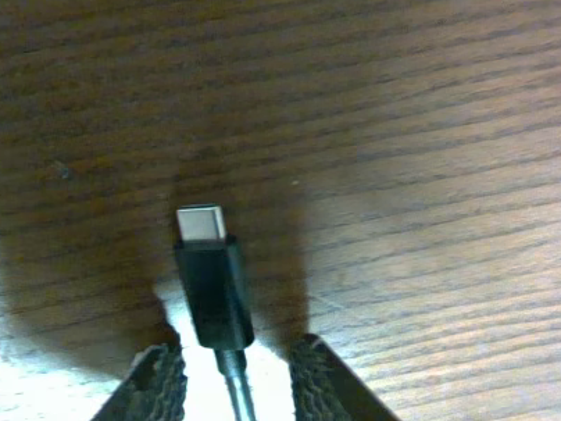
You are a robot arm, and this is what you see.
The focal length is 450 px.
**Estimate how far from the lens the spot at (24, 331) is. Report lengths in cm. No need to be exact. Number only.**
8

